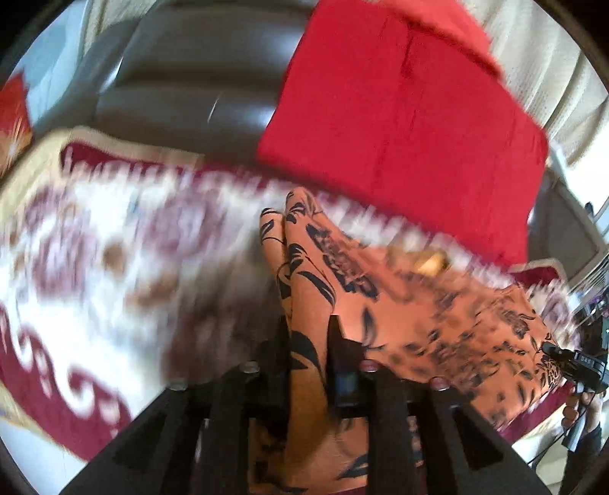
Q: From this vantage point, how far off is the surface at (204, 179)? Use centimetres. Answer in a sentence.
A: Measured from the camera, the surface at (204, 179) is 29.4 cm away.
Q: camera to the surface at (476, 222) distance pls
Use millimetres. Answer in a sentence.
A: Along the camera's viewing axis, the surface at (476, 222) is 450 mm out.
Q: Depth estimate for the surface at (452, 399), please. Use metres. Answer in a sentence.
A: From where the picture was taken, the surface at (452, 399) is about 0.057 m away.
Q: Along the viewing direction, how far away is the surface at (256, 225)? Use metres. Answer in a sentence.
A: The distance between the lens and the surface at (256, 225) is 0.260 m.
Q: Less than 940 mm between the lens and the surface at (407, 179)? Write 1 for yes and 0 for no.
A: 1
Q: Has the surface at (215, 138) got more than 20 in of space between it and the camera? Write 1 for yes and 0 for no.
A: 0
